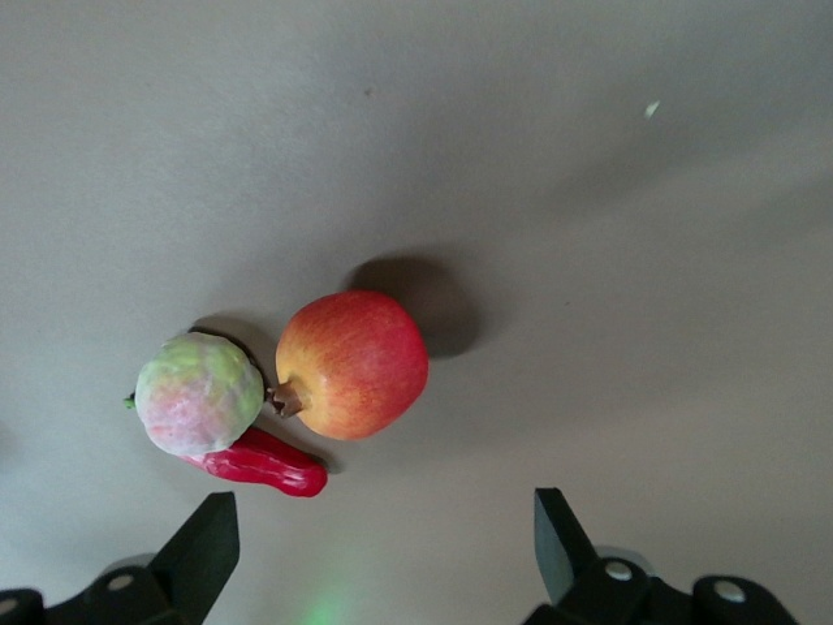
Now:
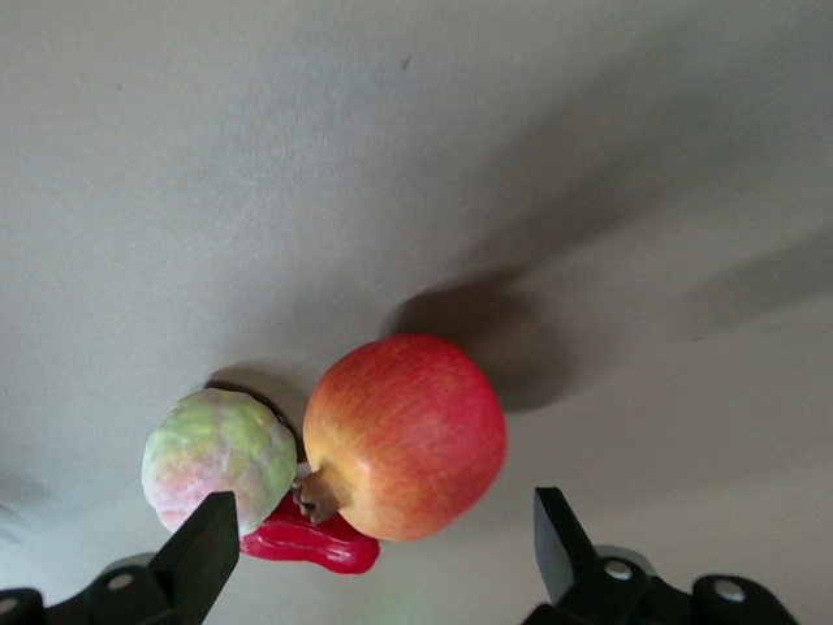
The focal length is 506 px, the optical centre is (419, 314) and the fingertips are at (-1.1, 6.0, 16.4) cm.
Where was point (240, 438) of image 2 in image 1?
[220, 370]
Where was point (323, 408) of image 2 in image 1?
[293, 336]
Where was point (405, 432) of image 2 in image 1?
[352, 353]
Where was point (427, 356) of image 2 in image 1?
[372, 303]
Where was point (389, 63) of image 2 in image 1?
[356, 90]
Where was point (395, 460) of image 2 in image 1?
[343, 371]
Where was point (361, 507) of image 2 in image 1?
[317, 408]
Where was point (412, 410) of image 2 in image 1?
[358, 338]
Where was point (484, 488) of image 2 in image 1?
[410, 401]
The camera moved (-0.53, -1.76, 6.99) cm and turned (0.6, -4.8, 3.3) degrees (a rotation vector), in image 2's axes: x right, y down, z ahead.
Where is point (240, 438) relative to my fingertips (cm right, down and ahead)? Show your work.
Same point in image 1: (220, 370)
Lens distortion: small
Without the rotation = (220, 370) rotated by (-0.6, 4.8, -3.3) degrees = (271, 384)
Disparity in y = 384 - 438 = -54 px
Pixels from centre = 384 - 314 = 70 px
Depth = (focal length * move down - pixels from centre * move ahead) / disparity = (506 * (-1.76) - 70 * 6.99) / (-54) = (-890.56 - 489.3) / (-54) = -1379.86 / (-54) = 25.6 cm
Right of the camera = (x - centre x) * depth / focal length = (240 - 419) * 25.6 / 506 = -9.1 cm
Down from the camera = (y - centre y) * depth / focal length = (438 - 314) * 25.6 / 506 = 6.3 cm
From the fingertips = (right, down, depth) - fingertips = (-9.1, 6.3, 25.6) - (-1.1, 6.0, 16.4) = (-8.0, 0.3, 9.2) cm
Between the fingers? no
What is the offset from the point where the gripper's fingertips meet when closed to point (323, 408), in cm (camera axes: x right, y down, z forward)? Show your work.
Same point in image 1: (293, 336)
Lens distortion: small
Without the rotation = (293, 336) rotated by (-0.6, 4.8, -3.3) degrees = (339, 347)
Disparity in y = 347 - 408 = -61 px
Pixels from centre = 347 - 314 = 33 px
Depth = (focal length * move down - pixels from centre * move ahead) / disparity = (506 * (-1.76) - 33 * 6.99) / (-61) = (-890.56 - 230.67) / (-61) = -1121.23 / (-61) = 18.4 cm
Right of the camera = (x - centre x) * depth / focal length = (323 - 419) * 18.4 / 506 = -3.5 cm
Down from the camera = (y - centre y) * depth / focal length = (408 - 314) * 18.4 / 506 = 3.4 cm
From the fingertips = (right, down, depth) - fingertips = (-3.5, 3.4, 18.4) - (-1.1, 6.0, 16.4) = (-2.4, -2.6, 2.0) cm
Between the fingers? no
